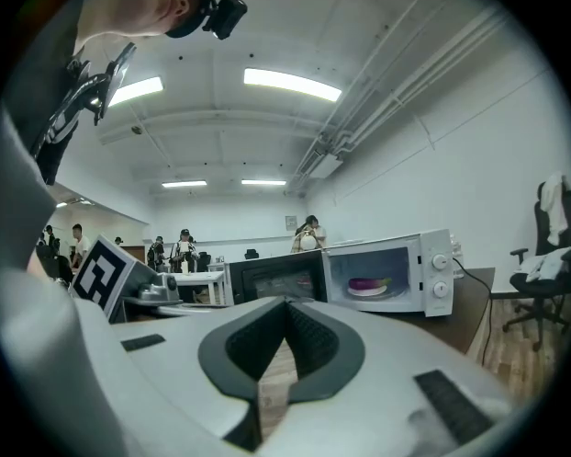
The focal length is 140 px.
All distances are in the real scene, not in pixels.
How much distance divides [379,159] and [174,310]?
3144 mm

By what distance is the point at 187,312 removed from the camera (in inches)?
3.37

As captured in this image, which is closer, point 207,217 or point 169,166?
point 169,166

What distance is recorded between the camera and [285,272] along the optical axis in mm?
393

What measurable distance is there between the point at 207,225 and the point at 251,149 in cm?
275.6

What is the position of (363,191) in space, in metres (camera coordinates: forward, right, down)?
(2.691, 1.682, -0.783)

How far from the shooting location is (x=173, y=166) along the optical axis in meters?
2.930

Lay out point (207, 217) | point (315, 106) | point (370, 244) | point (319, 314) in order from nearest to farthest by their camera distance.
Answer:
point (319, 314) → point (370, 244) → point (315, 106) → point (207, 217)

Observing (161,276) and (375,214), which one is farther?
(375,214)

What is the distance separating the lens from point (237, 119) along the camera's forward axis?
220.5 cm

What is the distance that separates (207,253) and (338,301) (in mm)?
4534

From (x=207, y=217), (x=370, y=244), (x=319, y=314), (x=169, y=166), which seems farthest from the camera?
(x=207, y=217)

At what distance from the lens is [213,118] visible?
2048 mm

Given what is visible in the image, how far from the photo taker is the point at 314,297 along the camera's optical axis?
459 mm

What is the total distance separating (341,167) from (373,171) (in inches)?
40.51

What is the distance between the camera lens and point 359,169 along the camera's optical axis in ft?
8.931

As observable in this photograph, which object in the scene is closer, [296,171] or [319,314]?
[319,314]

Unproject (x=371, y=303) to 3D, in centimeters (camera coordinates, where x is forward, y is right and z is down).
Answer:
(38.5, 28.3, 25.0)

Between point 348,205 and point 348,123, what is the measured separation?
5.992 ft

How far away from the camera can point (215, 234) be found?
4.220m

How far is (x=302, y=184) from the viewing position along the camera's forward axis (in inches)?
171.28

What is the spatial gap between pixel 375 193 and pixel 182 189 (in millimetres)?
5442

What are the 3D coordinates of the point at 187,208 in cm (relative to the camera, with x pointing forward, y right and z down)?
(406.7, -327.4, -66.6)
